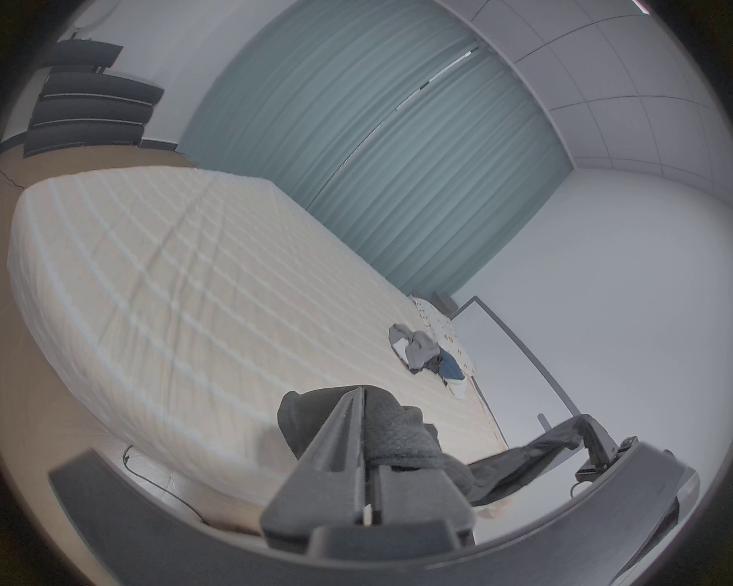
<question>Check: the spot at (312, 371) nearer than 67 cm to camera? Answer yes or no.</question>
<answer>yes</answer>
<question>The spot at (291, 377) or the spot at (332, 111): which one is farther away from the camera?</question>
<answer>spot at (332, 111)</answer>
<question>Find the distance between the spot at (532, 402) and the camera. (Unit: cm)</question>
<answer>82.8</answer>
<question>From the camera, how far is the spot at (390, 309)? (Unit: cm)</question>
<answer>109.6</answer>
